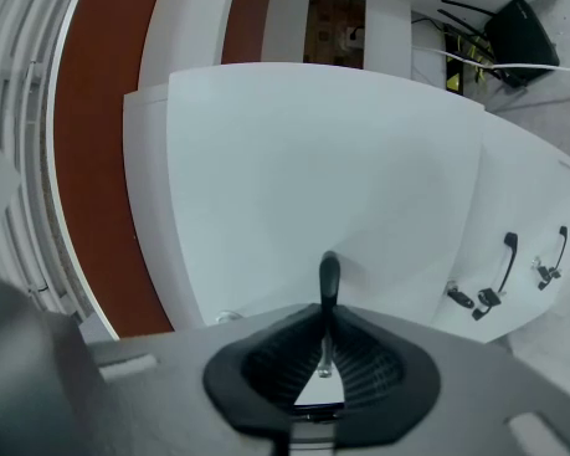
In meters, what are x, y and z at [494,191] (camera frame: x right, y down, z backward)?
(0.176, -0.029, -0.098)

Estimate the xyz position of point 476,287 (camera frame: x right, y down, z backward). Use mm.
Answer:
(194, 68, -131)

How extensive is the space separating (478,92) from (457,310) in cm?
73.1

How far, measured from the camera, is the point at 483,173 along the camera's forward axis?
9.5cm

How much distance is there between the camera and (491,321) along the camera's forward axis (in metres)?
0.160

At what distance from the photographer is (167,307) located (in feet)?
0.609

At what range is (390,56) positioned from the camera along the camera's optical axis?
1.187 ft

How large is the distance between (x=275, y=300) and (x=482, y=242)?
18.8 cm

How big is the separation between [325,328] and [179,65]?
20.4cm

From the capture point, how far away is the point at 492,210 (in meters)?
0.104

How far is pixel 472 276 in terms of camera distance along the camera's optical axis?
5.01 inches

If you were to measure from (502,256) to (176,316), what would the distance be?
0.352m

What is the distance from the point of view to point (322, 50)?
505mm

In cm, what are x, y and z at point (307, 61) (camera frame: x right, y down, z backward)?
(5.0, -58.1, -52.4)

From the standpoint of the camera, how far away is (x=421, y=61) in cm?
39.5

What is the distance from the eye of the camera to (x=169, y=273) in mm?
168
